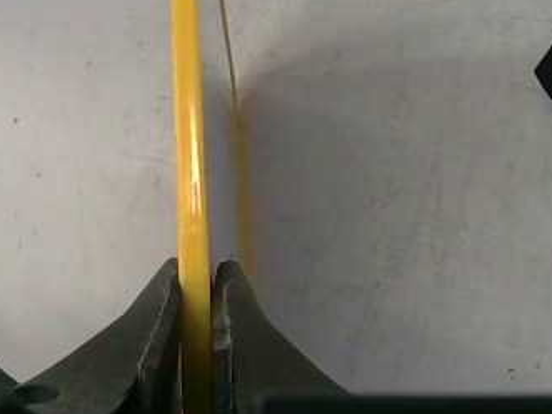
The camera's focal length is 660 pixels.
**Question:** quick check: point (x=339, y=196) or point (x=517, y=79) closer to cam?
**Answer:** Point (x=517, y=79)

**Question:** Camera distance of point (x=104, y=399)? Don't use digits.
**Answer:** Seven centimetres

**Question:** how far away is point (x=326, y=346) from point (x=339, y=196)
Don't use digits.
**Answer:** Seven centimetres

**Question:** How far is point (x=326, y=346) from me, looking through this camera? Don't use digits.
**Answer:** Thirty centimetres

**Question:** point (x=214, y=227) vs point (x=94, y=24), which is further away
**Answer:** Point (x=94, y=24)

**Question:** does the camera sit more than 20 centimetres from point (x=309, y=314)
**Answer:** Yep

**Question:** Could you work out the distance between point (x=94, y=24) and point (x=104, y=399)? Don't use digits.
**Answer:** Forty-three centimetres

